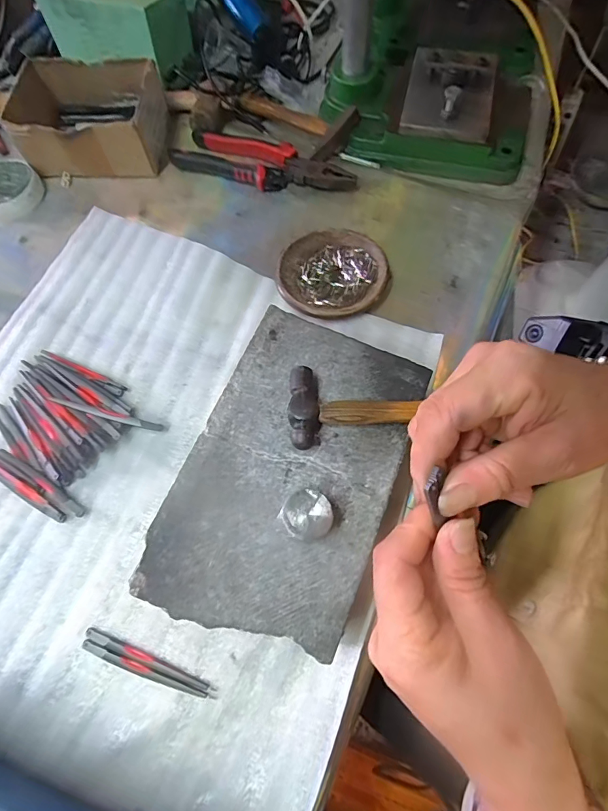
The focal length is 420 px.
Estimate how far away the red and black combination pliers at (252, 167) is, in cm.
50.7
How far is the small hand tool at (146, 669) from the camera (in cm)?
31.8
